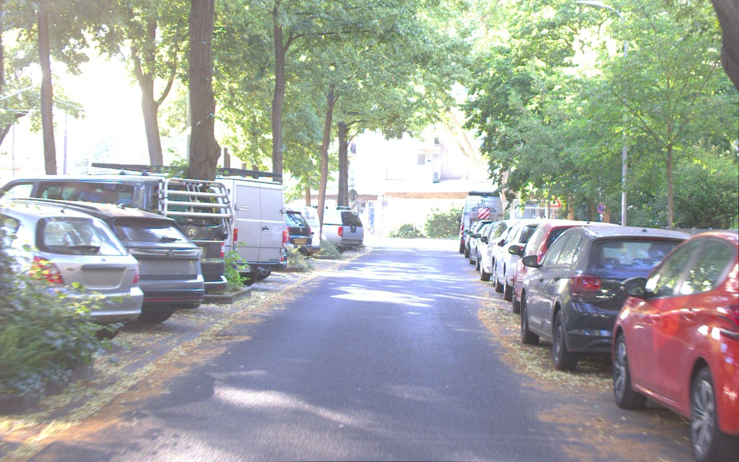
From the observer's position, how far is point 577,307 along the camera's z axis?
12756 millimetres

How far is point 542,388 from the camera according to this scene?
1169 centimetres

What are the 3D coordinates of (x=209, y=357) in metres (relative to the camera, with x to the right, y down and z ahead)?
(-1.66, 1.37, 13.90)

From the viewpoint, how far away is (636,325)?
33.8ft

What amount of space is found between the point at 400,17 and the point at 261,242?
430 inches

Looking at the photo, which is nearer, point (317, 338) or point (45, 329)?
point (45, 329)

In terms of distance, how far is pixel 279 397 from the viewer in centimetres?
1077

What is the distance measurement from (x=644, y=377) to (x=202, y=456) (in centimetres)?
360

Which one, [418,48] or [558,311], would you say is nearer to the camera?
[558,311]

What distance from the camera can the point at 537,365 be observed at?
13371 millimetres

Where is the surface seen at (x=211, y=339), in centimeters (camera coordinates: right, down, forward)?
(-192, 139, 1624)

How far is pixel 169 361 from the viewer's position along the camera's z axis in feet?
44.2

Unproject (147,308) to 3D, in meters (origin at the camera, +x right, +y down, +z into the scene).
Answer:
(-2.40, 0.89, 14.44)

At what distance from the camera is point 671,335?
29.9ft

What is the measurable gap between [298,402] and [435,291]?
15.3 meters

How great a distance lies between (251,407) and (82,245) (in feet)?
14.2

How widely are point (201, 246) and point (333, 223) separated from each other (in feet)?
98.4

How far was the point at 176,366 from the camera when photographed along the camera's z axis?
13.0m

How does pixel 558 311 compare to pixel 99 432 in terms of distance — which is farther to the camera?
pixel 558 311

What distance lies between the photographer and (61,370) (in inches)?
415

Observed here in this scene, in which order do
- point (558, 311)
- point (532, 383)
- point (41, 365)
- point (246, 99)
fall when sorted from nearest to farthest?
point (41, 365) < point (532, 383) < point (558, 311) < point (246, 99)

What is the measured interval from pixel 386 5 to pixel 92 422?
2547 cm

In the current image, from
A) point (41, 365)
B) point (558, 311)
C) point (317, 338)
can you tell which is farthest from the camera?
point (317, 338)
